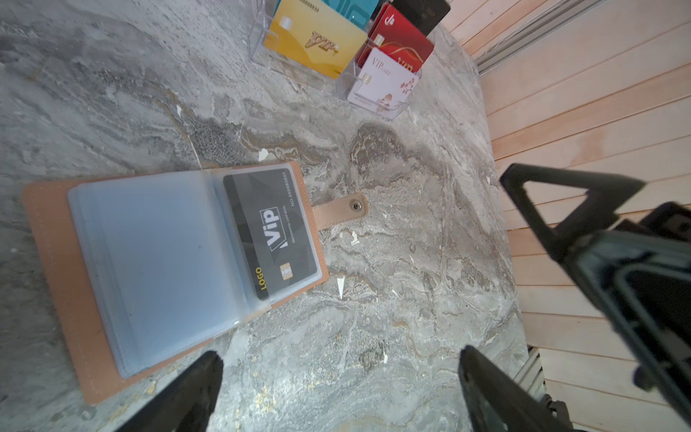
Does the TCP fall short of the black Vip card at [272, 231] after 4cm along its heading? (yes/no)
Yes
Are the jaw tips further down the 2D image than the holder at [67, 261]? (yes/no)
Yes
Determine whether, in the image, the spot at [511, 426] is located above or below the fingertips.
Below
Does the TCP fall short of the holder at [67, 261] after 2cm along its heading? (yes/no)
Yes
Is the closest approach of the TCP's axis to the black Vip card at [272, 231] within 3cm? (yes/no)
No
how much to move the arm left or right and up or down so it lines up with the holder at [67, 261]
13.3cm to the left, 1.7cm up
